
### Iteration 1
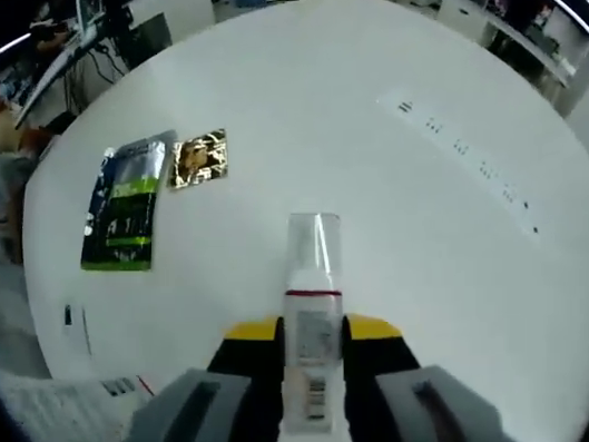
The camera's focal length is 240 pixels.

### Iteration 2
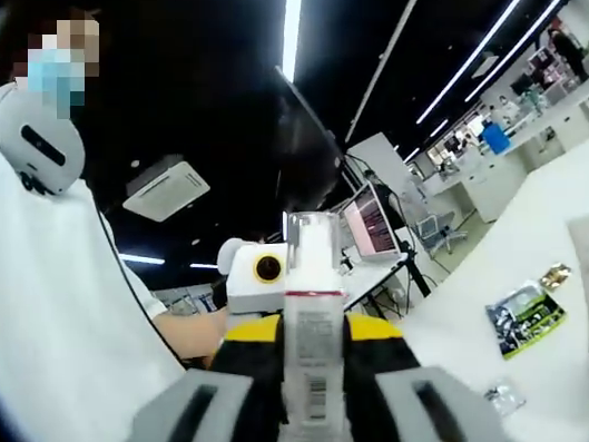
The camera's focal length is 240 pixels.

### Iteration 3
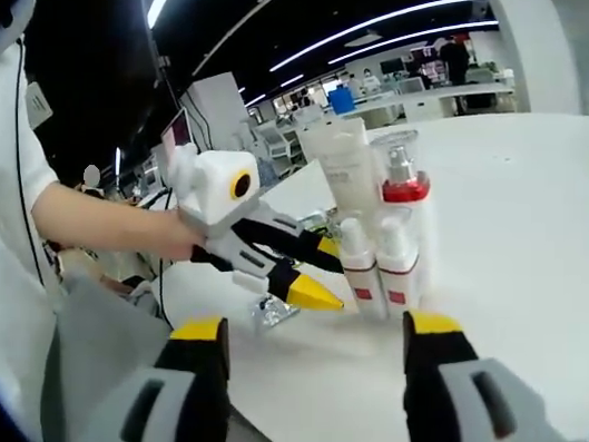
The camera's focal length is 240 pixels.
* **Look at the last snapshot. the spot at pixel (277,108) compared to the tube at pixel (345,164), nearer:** tube at pixel (345,164)
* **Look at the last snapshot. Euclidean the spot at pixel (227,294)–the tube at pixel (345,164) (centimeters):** 28.8
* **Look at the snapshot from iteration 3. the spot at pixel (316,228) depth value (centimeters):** 42.9
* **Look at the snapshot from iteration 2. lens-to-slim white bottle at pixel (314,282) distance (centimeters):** 10.5
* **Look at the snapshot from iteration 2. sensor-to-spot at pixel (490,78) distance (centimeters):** 321.3
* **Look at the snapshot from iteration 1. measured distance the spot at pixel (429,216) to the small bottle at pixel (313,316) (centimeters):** 14.5
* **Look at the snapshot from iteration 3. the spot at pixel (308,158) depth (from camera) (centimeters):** 316.2
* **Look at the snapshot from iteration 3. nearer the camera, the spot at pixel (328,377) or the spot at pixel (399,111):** spot at pixel (328,377)
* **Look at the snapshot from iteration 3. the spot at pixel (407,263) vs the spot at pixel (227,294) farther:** spot at pixel (227,294)
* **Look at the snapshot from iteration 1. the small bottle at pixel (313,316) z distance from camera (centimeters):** 10.2
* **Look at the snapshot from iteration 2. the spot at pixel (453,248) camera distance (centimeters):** 256.0
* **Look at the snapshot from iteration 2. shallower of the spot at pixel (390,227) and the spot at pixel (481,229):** spot at pixel (390,227)
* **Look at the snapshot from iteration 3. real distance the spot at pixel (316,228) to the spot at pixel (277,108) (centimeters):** 557.8
